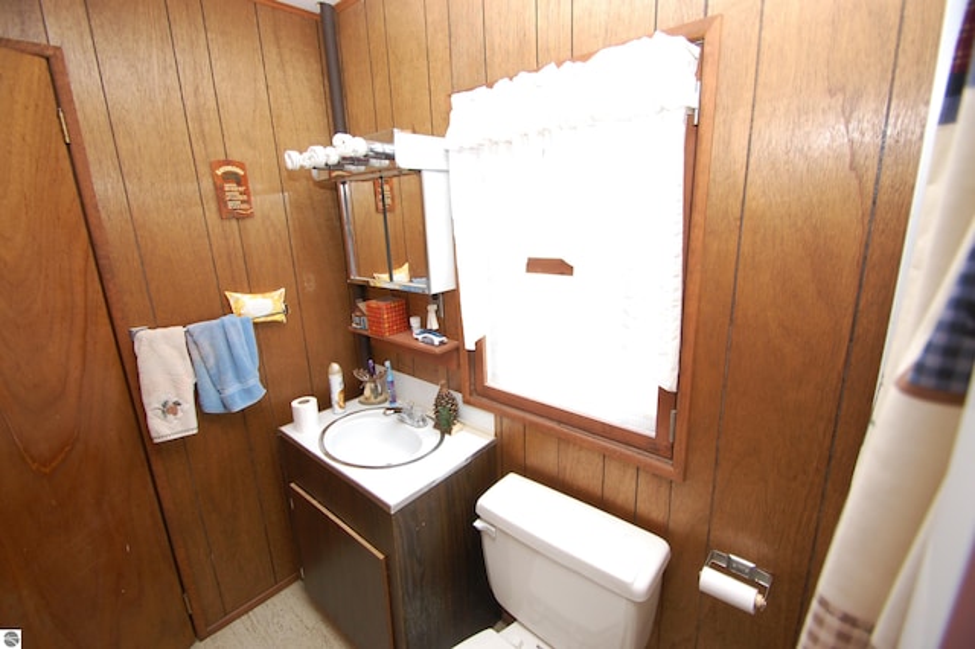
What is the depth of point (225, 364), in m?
1.502
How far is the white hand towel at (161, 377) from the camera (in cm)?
139.4
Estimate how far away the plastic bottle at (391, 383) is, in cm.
177.1
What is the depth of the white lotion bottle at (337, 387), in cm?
178.9
